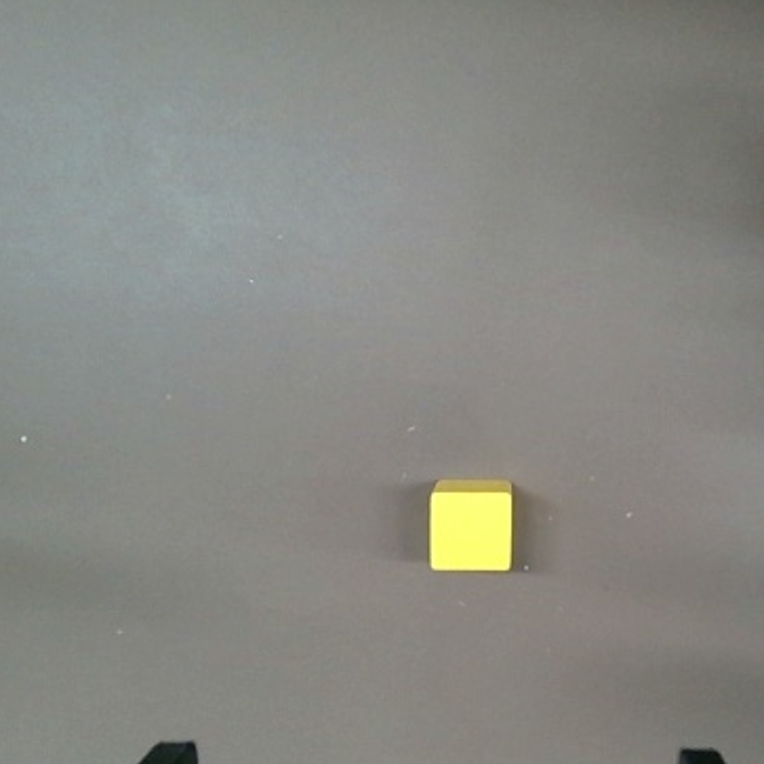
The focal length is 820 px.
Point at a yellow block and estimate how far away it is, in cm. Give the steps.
Position in the image: (468, 510)
Endpoints: (430, 525), (512, 525)
Apparent size = 512 - 430 = 82 px
Real size ≈ 5.1 cm
Distance from the camera = focal length · real size / apparent size = 820 · 5.1 / 82 = 51.0 cm
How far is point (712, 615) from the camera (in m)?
0.558
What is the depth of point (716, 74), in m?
0.506
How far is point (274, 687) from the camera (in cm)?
57.5
